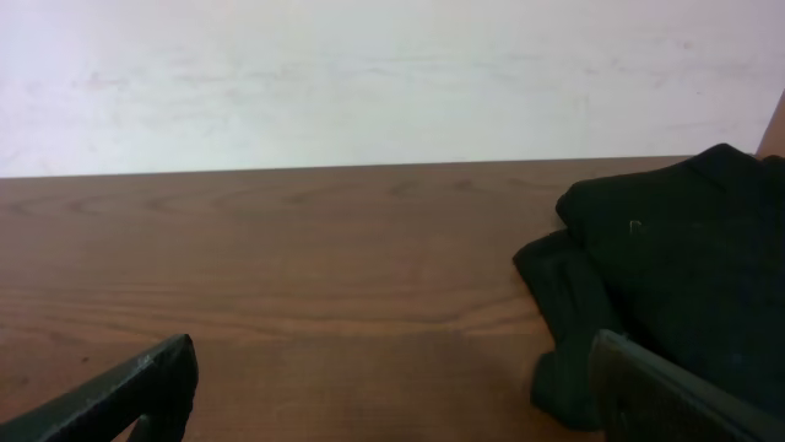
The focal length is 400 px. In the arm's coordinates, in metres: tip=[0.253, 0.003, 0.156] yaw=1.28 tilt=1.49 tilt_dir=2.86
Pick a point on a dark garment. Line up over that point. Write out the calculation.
Dark garment: at (664, 269)
Where the gripper would land: below the picture
Error right in the picture ~ 0.191 m
Error up in the picture ~ 0.168 m
Picture right, in the arm's axes = (cos(yaw), sin(yaw)) = (cos(1.28), sin(1.28)) = (0.287, 0.958)
Picture up, in the arm's axes = (-sin(yaw), cos(yaw)) = (-0.958, 0.287)
Move = error right * picture right + error up * picture up = 0.191 * (0.287, 0.958) + 0.168 * (-0.958, 0.287) = (-0.106, 0.231) m
New position = tip + move = (0.253, 0.003) + (-0.106, 0.231) = (0.147, 0.234) m
Length of the move = sqrt((-0.106)**2 + 0.231**2) = 0.254 m
Lined up to begin with (within 0.02 m)? 0.254 >= 0.02, so no
